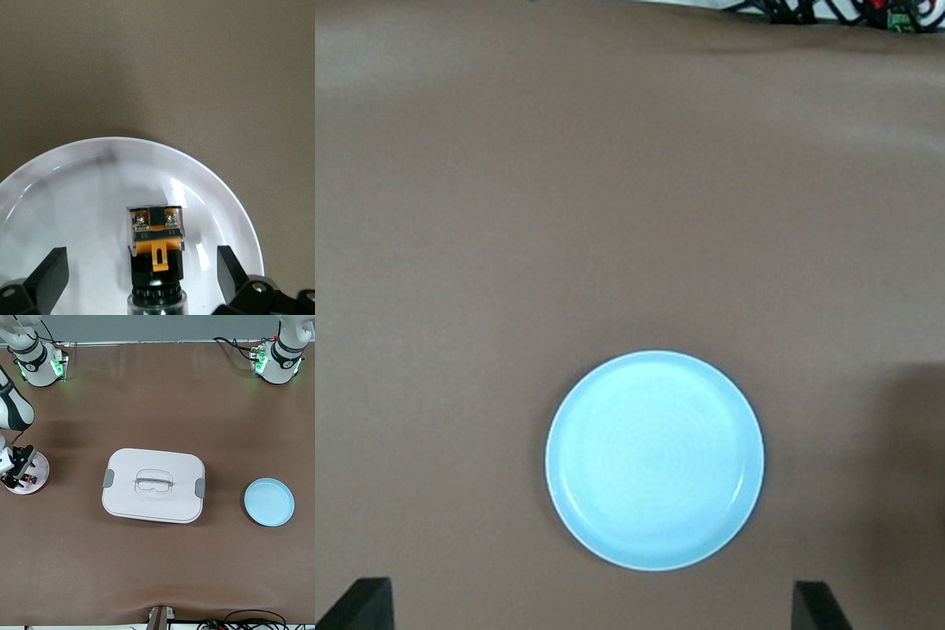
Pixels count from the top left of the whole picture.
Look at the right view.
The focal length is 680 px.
Input: Relative to my gripper, is the blue plate at column 655, row 459 on the left or the right?
A: right B: left
Output: A: right
